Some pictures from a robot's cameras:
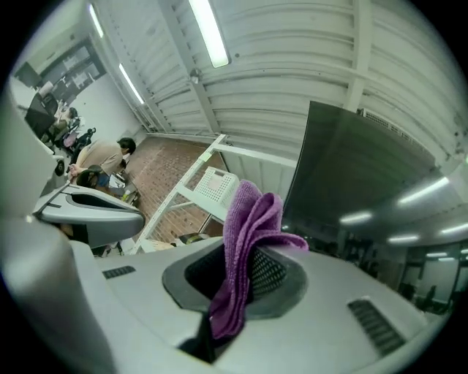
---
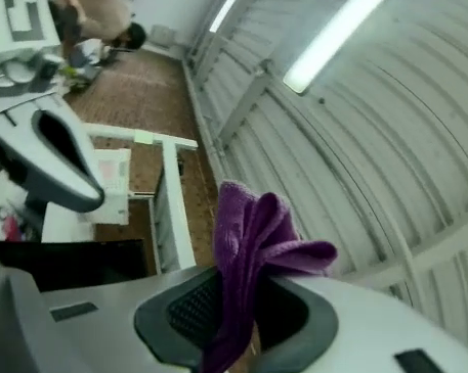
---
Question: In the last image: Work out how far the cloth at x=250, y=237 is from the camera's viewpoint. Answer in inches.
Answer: 3.7

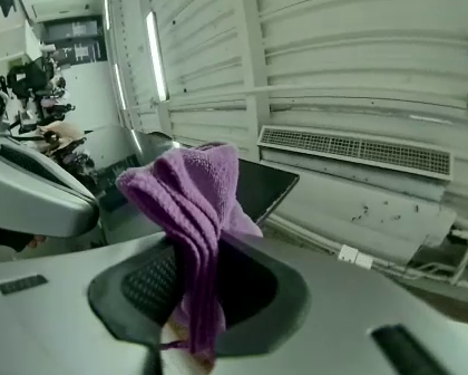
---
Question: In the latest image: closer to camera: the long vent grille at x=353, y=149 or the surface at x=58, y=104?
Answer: long vent grille at x=353, y=149

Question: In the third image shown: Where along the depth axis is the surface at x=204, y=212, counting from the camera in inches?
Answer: 3.7

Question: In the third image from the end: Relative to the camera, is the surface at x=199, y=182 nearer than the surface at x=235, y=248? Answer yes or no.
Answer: No

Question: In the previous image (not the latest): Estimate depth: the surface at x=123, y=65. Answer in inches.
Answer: 83.4

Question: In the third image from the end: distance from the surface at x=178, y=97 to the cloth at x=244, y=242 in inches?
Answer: 113.0

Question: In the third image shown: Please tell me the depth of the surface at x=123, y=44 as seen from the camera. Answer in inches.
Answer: 106.1

